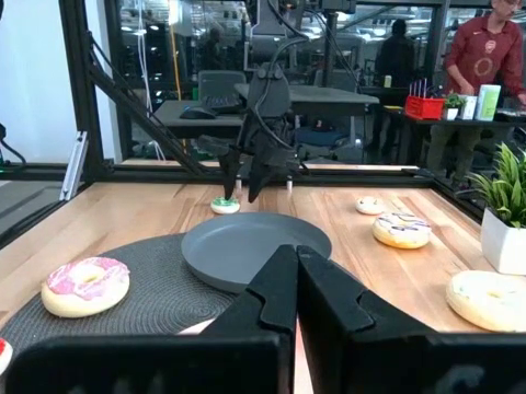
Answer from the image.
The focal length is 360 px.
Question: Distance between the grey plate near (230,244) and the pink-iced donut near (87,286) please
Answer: roughly 19.2 cm

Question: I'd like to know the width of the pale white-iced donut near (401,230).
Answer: roughly 7.8 cm

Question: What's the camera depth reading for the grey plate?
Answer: roughly 49.4 cm

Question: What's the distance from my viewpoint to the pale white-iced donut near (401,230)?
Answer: roughly 50.9 cm

